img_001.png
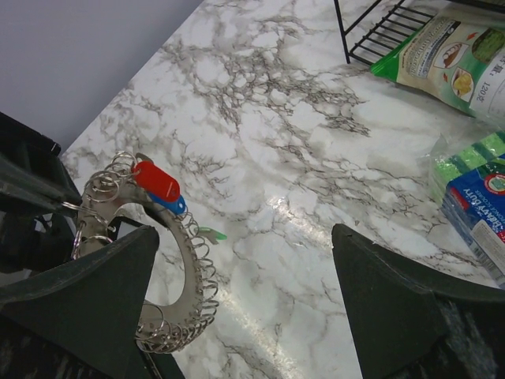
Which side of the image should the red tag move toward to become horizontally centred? right
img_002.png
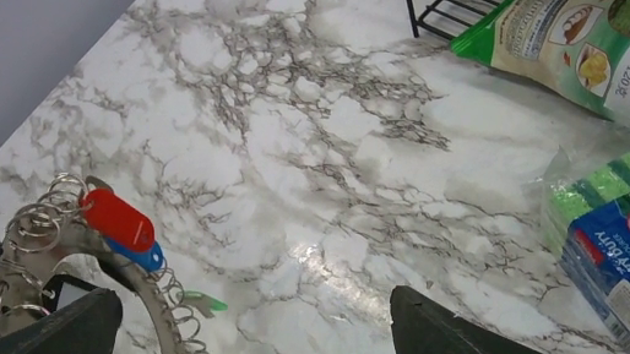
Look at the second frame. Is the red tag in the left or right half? left
